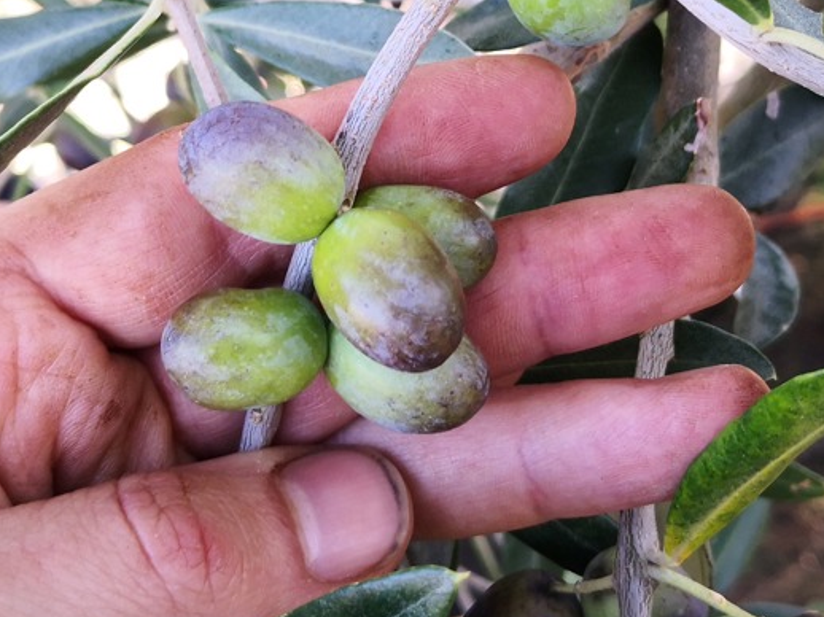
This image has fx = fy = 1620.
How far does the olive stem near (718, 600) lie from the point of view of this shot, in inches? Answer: About 8.3 in.
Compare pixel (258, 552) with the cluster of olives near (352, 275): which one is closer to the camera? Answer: The cluster of olives near (352, 275).
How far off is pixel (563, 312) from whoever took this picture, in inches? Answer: About 11.2 in.
